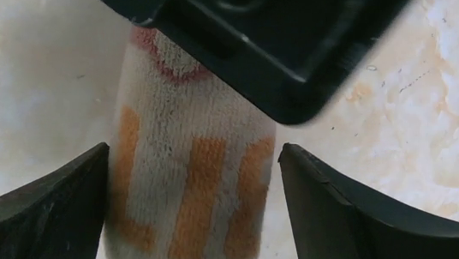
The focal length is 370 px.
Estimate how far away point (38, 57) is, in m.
0.140
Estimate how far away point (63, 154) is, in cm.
15.5
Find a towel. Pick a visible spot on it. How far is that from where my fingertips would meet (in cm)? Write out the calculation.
Where the fingertips would meet: at (199, 148), depth ≈ 14.9 cm
Towel: at (192, 142), depth ≈ 11.2 cm
Forward = object depth - fingertip depth = 11.2 - 14.9 = -3.7 cm
Right of the fingertips ≈ -0.1 cm
Down from the fingertips ≈ -0.7 cm
Straight-line distance = sqrt(forward^2 + right^2 + down^2) = sqrt((-3.7)^2 + (-0.1)^2 + (-0.7)^2) = 3.8 cm
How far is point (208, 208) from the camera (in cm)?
11.4
